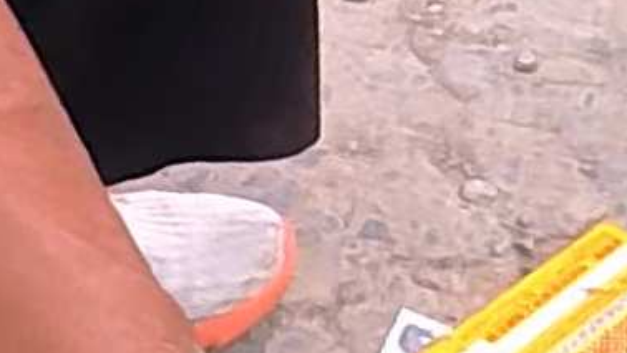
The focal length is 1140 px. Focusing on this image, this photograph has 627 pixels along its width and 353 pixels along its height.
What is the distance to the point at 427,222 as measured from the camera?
2.362 ft

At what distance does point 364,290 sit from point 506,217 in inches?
4.03

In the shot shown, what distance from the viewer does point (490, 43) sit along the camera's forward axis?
2.619ft

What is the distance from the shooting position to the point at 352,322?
26.85 inches

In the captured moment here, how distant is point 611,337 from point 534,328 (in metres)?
0.04

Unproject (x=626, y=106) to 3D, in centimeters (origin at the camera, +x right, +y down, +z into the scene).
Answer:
(20.3, -4.5, 76.6)

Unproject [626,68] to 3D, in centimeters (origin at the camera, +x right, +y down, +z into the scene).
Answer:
(20.8, -7.2, 78.5)

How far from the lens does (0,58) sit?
10.80 inches

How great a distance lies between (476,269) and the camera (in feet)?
2.30

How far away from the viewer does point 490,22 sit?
2.648 ft

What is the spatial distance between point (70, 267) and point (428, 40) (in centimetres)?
56.6

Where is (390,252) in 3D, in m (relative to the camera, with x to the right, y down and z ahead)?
(0.047, 0.047, 0.709)

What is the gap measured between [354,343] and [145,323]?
413mm

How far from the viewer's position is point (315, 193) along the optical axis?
29.03 inches

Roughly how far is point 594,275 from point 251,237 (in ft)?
0.65

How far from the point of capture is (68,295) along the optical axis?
26.6 cm

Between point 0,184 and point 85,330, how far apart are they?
4.0 cm

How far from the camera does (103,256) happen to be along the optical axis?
0.896 feet
